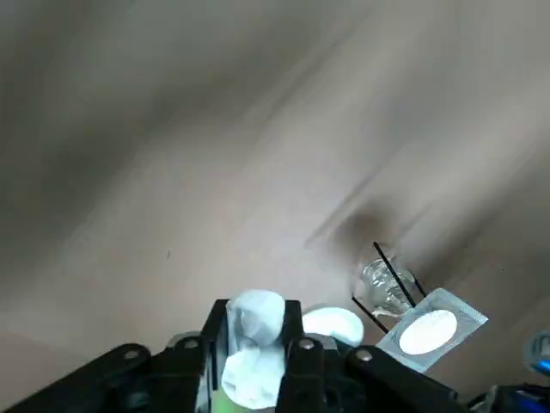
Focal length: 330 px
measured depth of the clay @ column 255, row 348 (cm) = 13.9
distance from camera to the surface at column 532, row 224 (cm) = 57.5
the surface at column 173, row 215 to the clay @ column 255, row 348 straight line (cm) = 30.5
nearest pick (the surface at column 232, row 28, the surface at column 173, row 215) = surface at column 232, row 28
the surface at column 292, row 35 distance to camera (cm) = 34.8
